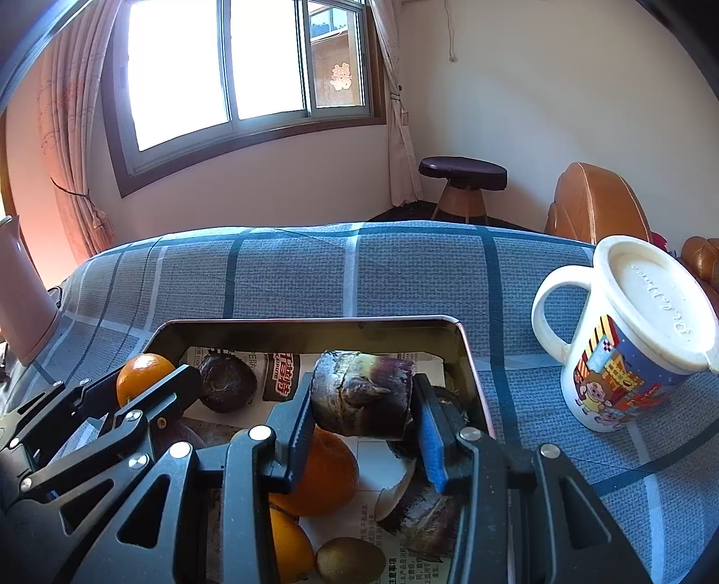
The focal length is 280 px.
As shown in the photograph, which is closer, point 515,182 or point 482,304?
point 482,304

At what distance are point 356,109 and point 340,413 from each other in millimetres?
2102

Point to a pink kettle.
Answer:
[23, 297]

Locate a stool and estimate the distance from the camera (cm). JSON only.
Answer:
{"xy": [463, 184], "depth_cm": 155.9}

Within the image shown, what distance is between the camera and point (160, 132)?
0.78 metres

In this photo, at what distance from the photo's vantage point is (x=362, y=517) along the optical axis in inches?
4.22

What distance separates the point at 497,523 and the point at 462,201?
188.3 cm

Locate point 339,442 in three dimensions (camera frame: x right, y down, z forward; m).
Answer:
(-0.010, 0.058, 0.110)

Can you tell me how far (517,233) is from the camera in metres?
0.20

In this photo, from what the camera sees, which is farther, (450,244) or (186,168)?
(186,168)

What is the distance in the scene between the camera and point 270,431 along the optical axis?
0.251 feet

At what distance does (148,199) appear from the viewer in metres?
0.82

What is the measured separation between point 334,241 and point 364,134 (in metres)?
1.90

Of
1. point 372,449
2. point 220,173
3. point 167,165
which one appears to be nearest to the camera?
point 372,449

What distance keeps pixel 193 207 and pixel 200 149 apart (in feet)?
0.89

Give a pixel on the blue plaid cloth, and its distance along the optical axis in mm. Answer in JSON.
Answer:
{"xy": [404, 278], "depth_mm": 192}

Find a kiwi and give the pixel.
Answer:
(351, 559)

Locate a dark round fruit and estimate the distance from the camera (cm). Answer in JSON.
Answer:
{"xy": [227, 389], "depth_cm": 14.5}

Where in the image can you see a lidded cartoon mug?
(629, 338)

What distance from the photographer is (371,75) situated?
1.50m

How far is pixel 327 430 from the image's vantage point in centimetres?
10.0

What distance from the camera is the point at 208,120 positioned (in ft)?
3.09

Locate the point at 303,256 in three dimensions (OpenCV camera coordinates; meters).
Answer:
(-0.046, -0.041, 0.209)
